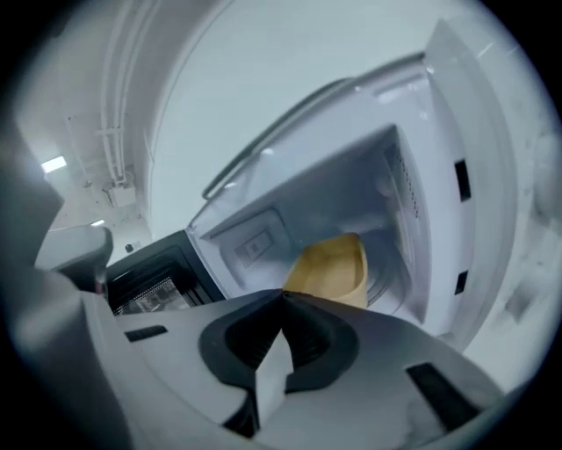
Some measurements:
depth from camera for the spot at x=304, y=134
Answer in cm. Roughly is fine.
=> 8 cm
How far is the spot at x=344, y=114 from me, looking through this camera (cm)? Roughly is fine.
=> 6 cm
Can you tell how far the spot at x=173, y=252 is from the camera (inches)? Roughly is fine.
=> 7 in
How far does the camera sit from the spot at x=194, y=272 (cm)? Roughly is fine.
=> 21 cm
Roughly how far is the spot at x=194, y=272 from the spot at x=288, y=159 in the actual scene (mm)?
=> 241 mm
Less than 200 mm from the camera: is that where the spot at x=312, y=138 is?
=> yes
